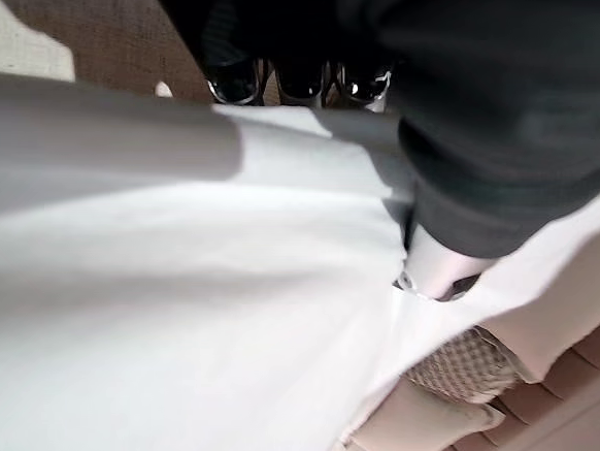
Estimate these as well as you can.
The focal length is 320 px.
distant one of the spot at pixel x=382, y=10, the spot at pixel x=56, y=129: the spot at pixel x=56, y=129
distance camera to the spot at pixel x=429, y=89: 7.9 centimeters
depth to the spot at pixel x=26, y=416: 8.3 centimeters
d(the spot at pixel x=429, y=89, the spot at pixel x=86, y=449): 12.9 centimeters
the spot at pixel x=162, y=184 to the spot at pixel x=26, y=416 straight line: 7.1 centimeters
